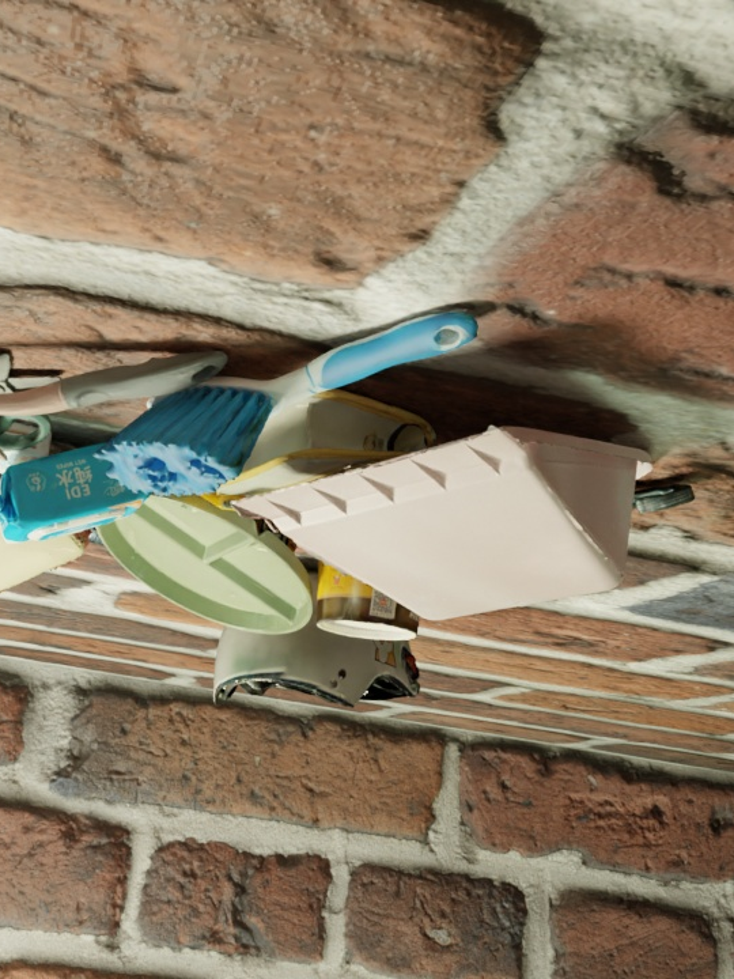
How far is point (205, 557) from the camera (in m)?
1.188
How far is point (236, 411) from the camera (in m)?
0.782
